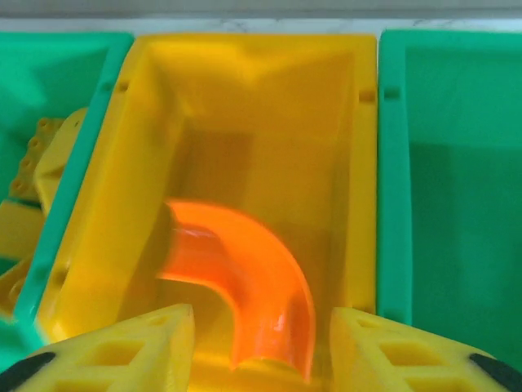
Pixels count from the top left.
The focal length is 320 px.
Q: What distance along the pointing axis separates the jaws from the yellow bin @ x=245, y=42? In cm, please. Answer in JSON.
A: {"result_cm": 10.1}
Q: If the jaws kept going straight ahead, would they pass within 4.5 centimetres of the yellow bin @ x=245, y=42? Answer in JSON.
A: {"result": false}
